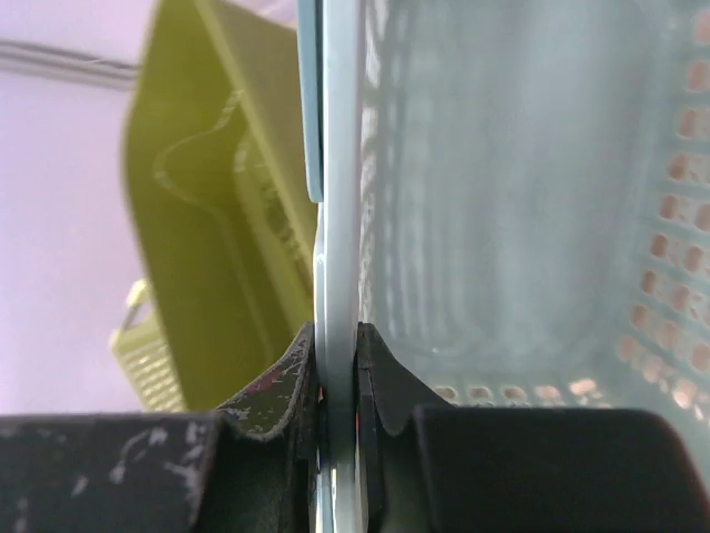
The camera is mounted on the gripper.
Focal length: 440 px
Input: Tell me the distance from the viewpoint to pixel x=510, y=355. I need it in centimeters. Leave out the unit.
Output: 30.5
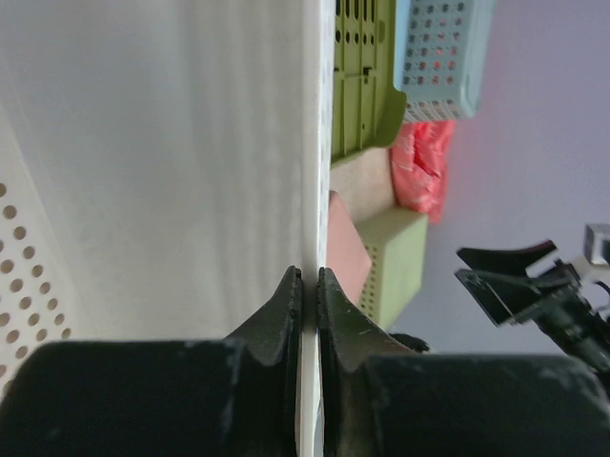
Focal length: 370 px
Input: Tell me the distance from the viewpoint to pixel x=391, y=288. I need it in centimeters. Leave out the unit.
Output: 71.7
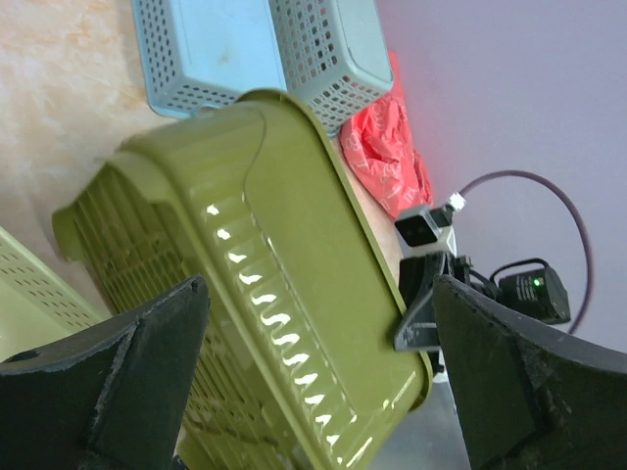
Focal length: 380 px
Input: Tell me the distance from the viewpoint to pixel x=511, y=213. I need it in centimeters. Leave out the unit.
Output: 82.2
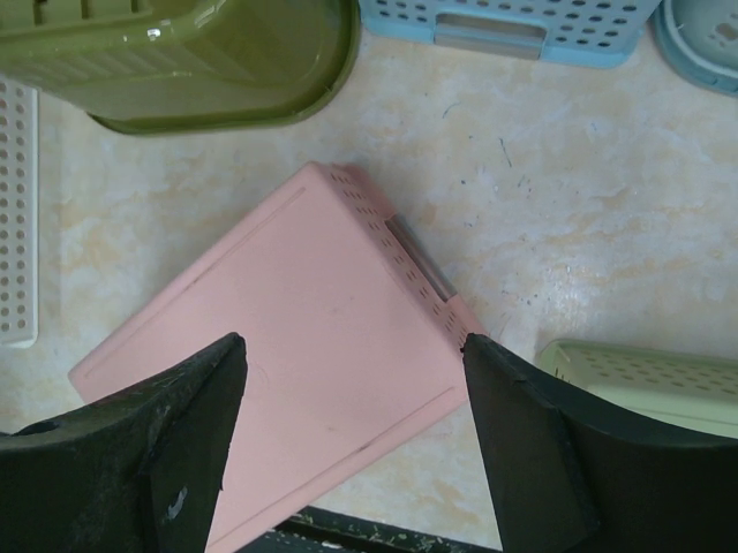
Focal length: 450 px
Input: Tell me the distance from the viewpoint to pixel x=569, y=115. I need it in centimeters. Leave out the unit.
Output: 34.0
